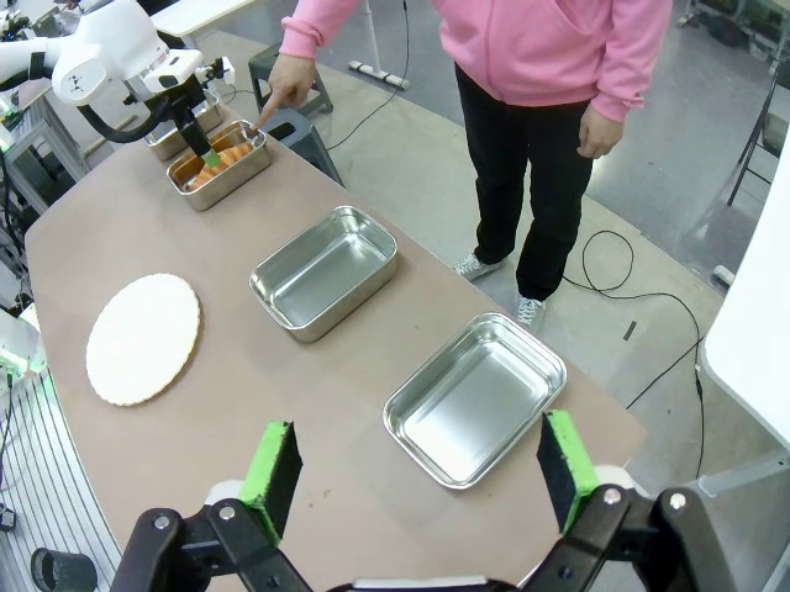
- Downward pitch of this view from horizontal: 57°
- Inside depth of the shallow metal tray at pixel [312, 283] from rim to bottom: 5cm
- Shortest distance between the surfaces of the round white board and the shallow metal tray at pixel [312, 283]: 10cm
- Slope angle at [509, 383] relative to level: 1°
